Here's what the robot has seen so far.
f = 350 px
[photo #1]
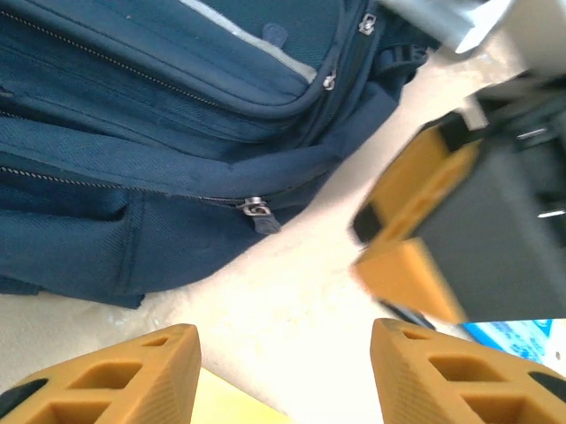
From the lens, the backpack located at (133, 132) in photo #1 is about 13.6 cm away.
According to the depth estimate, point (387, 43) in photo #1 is 18.7 cm from the camera.
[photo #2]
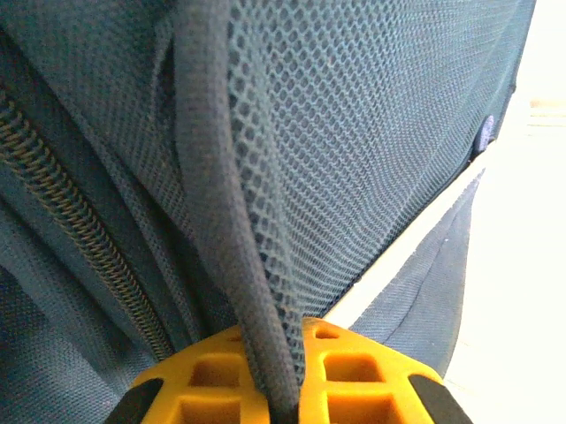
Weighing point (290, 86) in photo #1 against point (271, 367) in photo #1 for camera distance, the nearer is point (290, 86) in photo #1.
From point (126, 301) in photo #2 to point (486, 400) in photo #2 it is 69.9 cm.
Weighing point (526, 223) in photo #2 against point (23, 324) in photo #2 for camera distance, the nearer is point (23, 324) in photo #2.
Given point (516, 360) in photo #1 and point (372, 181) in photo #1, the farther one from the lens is point (372, 181) in photo #1.
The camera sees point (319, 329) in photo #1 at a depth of 20.9 cm.
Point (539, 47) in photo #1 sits 11.6 cm from the camera.
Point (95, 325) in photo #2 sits 9.9 cm from the camera.
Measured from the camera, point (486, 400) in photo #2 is 58.5 cm away.
